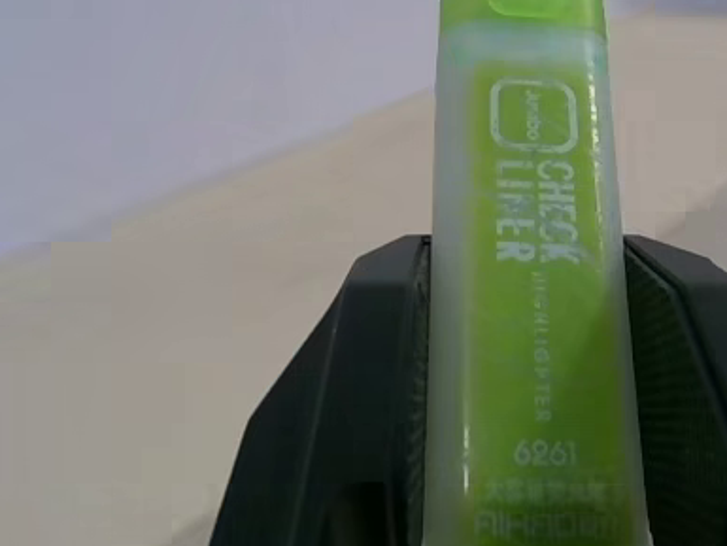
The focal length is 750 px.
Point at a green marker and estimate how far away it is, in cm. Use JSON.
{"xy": [535, 512], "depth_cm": 7.3}
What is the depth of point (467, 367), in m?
0.08
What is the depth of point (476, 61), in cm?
9.5
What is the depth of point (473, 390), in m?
0.08
